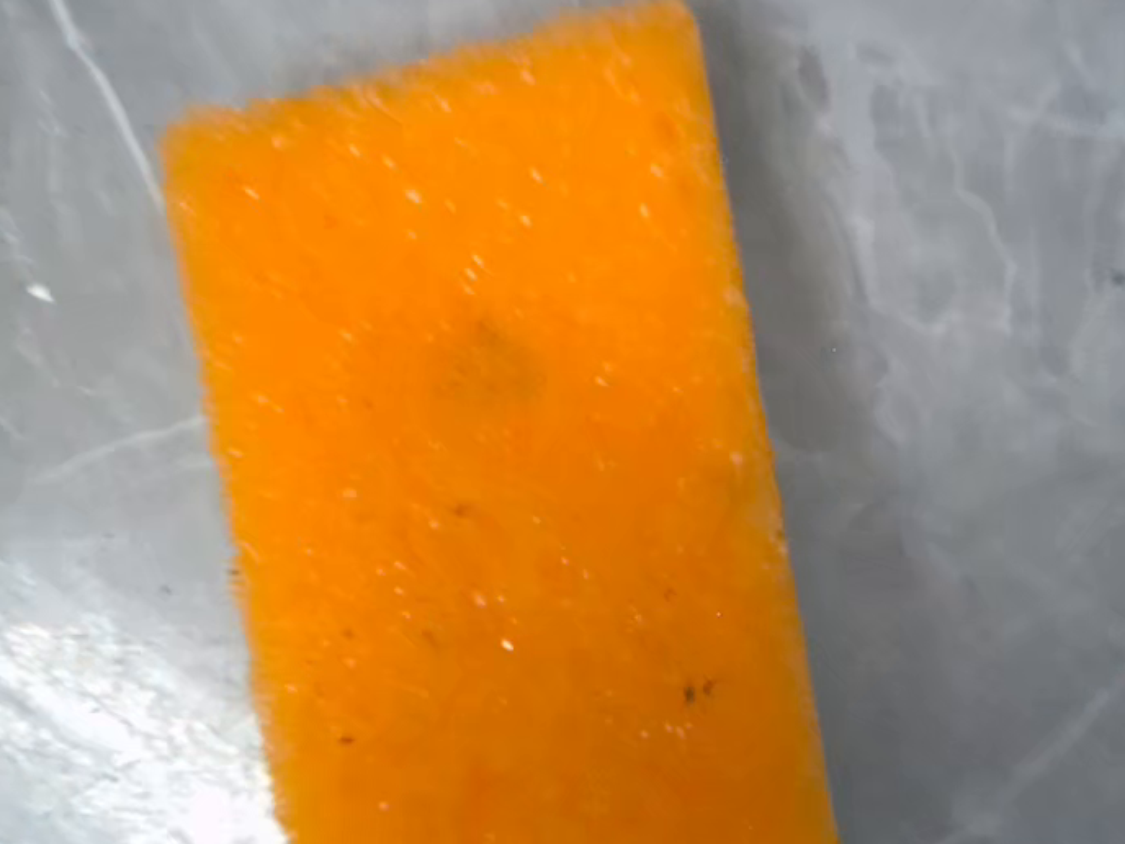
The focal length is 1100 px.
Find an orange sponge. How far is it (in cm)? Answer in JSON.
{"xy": [458, 246], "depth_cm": 13.3}
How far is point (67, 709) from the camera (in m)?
0.162
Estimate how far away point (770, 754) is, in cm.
12.8
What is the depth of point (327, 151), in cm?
13.4
